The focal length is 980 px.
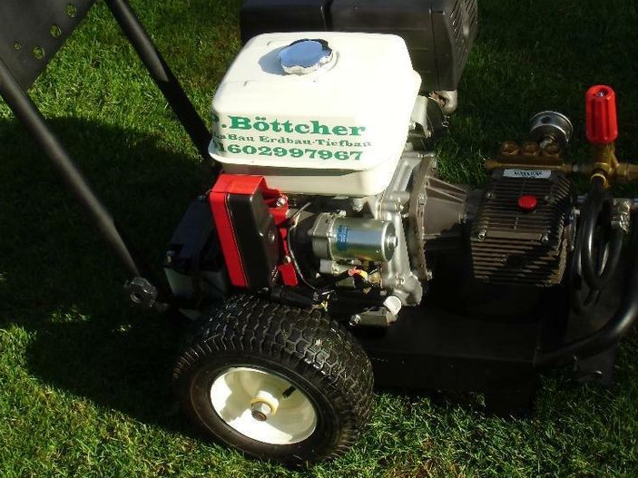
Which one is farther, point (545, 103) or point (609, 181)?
point (545, 103)

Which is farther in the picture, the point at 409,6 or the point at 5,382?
the point at 5,382

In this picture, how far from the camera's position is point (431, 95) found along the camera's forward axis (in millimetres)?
3068

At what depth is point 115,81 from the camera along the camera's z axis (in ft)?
15.6

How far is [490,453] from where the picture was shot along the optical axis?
3.01m

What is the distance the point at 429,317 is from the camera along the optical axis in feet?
10.1

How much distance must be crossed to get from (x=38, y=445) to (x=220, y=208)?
1.20m

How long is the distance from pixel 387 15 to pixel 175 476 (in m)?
1.57

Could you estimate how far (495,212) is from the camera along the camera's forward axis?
274 centimetres

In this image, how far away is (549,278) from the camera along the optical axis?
2.71 meters

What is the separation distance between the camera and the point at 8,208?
422 centimetres

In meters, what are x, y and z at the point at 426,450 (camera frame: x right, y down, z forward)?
(0.33, 0.66, 3.07)

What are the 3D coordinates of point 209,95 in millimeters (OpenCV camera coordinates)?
(-505, -660, 4524)

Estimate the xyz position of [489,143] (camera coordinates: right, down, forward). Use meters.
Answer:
(0.70, -0.39, 4.00)

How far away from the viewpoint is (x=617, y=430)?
297cm

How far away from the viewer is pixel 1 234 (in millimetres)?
4095

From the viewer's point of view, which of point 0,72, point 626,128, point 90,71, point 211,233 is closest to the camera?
point 0,72

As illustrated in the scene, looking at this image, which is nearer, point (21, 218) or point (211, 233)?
point (211, 233)

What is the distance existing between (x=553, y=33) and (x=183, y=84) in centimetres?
173

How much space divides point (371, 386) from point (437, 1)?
1138 millimetres

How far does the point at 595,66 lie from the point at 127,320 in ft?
7.45

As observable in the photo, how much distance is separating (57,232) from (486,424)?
1972mm

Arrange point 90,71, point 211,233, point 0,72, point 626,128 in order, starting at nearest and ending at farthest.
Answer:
point 0,72, point 211,233, point 626,128, point 90,71
